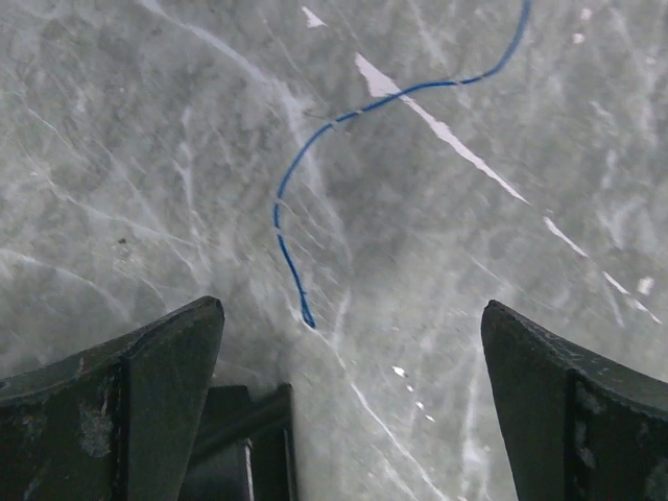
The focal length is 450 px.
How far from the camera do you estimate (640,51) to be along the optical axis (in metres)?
0.192

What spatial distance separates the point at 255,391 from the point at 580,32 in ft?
0.737

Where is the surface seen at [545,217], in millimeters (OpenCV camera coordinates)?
(100, -16, 206)

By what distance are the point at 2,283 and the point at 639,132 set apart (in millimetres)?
302

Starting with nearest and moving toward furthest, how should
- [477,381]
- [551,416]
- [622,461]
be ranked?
[622,461] → [551,416] → [477,381]

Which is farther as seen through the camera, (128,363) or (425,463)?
(425,463)

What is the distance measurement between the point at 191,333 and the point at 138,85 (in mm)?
127

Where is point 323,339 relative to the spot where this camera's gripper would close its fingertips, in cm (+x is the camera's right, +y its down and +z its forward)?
(-1.0, 2.5, 6.9)

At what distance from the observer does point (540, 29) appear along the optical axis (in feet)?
0.629

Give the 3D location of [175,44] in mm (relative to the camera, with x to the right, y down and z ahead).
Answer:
(-67, -88, 197)

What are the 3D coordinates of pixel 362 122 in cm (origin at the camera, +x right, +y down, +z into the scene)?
(1.3, -5.7, 20.0)

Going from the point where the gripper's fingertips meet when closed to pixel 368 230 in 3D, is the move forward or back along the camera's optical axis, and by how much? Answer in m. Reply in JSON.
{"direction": "forward", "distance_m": 0.059}

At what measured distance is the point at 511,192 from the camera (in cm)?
20.4

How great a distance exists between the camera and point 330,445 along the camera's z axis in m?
0.228

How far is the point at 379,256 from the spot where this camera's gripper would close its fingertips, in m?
0.065

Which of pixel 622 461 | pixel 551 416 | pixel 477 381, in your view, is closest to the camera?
pixel 622 461

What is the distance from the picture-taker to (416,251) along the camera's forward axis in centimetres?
21.0

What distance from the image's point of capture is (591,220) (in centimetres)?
20.5

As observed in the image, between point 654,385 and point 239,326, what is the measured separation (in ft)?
0.574

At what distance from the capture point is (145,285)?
215mm

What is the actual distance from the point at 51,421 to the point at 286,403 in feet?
0.417

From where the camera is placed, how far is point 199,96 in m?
0.200

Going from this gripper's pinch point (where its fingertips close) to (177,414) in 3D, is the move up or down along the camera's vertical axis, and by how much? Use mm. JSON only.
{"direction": "down", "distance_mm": 24}

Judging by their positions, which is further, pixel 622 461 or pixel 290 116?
pixel 290 116

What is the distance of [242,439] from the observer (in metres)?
0.175

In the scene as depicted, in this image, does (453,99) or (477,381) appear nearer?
(453,99)
